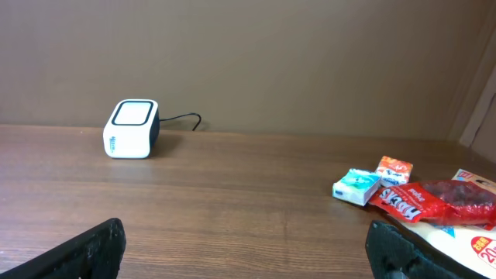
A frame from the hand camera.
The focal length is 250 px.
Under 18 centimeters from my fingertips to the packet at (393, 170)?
No
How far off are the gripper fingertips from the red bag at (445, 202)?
Approximately 34.6 centimeters
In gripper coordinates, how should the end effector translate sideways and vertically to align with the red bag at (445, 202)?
Right: 25.6 centimeters; down: 13.7 centimeters
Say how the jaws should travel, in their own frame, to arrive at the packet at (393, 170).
Right: 26.5 centimeters; down: 16.8 centimeters; forward: 31.8 centimeters
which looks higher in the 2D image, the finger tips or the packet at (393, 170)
The packet at (393, 170)
